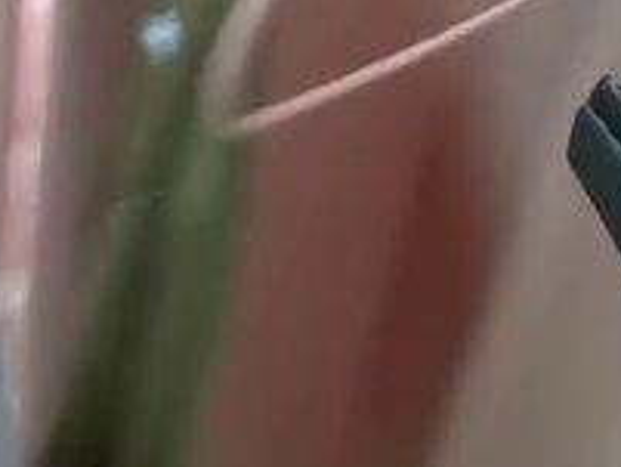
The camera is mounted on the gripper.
Give me the range from the camera to pixel (295, 394). Answer: Around 78 centimetres
Compared to pixel (381, 75), how much farther from the lens is pixel (1, 41)? Answer: Around 10 centimetres
Is pixel (356, 462) or pixel (458, 180) the nearer one? Answer: Pixel (458, 180)
what depth is pixel (412, 149) at Answer: Around 64 centimetres
